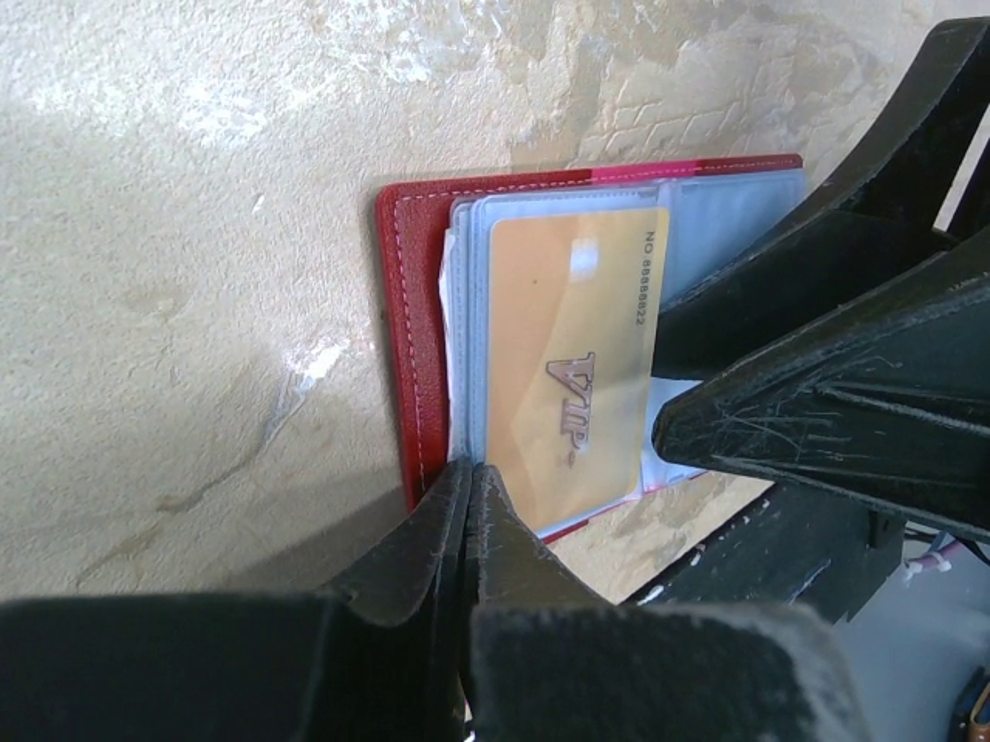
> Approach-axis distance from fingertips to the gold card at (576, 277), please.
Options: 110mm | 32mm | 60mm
32mm
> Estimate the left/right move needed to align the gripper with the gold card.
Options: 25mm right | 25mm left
25mm right
